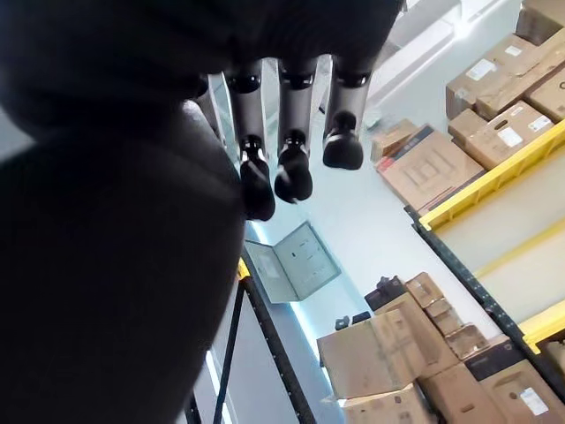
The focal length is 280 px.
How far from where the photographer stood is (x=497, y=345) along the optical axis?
1.02m

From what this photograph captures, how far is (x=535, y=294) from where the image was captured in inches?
44.23

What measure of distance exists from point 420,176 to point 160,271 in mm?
1418

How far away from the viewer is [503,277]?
47.16 inches

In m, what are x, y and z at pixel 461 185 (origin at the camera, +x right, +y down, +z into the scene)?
(0.797, -0.167, 1.150)

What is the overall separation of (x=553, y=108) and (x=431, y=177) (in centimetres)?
43.8

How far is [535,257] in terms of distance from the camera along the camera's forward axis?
1144 millimetres

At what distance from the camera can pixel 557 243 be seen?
1.10 meters

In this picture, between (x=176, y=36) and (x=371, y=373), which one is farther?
(x=371, y=373)

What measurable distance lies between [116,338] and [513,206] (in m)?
1.58

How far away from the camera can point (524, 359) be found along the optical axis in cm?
96.0

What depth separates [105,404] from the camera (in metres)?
0.07

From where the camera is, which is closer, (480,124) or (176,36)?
(176,36)

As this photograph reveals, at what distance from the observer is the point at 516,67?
3.225 ft

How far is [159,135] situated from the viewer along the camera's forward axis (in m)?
0.08

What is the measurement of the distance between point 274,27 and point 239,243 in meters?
0.07

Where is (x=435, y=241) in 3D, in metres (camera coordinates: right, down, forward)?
(0.712, 0.068, 1.185)

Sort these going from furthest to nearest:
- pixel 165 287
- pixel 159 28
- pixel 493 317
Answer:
1. pixel 493 317
2. pixel 165 287
3. pixel 159 28

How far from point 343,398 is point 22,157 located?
1.32m

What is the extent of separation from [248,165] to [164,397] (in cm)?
8.6

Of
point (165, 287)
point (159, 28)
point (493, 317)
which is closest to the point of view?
point (159, 28)

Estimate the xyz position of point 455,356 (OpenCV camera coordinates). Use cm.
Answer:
(75.2, 52.2, 111.3)
